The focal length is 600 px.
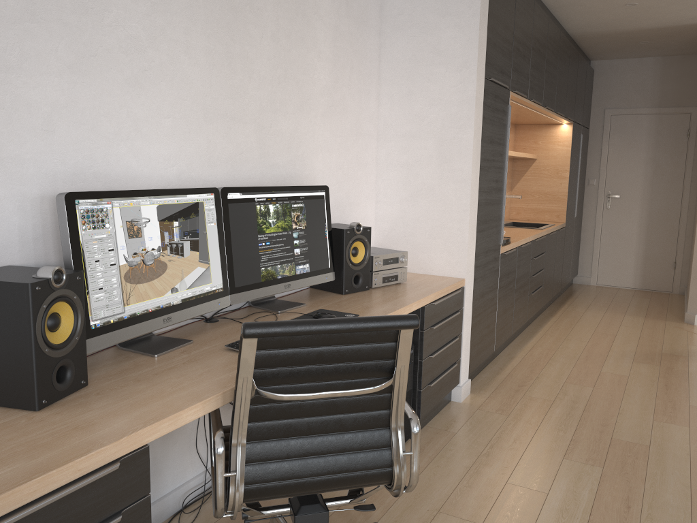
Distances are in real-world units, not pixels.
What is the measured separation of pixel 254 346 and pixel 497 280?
2.94 m

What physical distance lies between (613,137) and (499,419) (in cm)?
505

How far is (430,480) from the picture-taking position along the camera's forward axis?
2692mm

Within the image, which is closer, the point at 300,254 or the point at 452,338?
the point at 300,254

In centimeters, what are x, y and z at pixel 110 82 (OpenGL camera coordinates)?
(-77, 58, -196)

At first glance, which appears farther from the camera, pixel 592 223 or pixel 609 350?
pixel 592 223

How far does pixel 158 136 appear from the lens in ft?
7.07

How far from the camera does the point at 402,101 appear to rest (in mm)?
3559

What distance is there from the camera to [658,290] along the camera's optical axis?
7.16m

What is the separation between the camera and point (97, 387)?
168 centimetres

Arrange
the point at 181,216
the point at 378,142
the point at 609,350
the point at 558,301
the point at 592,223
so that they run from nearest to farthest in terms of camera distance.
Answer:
the point at 181,216 < the point at 378,142 < the point at 609,350 < the point at 558,301 < the point at 592,223

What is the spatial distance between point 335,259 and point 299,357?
1.44 metres

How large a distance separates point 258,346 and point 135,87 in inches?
42.5

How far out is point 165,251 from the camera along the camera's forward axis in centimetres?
204

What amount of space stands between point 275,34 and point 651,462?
8.77ft

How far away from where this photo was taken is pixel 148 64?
2.08 meters

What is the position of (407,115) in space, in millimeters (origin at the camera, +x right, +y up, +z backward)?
(347, 860, -3555)

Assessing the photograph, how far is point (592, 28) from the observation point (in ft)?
18.4

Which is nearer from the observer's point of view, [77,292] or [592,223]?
[77,292]

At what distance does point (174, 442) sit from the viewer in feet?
7.77

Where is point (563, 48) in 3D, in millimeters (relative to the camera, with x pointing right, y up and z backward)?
(1942, 1917, -5440)

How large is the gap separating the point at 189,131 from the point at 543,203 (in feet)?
16.4

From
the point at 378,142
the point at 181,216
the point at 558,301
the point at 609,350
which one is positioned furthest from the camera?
the point at 558,301
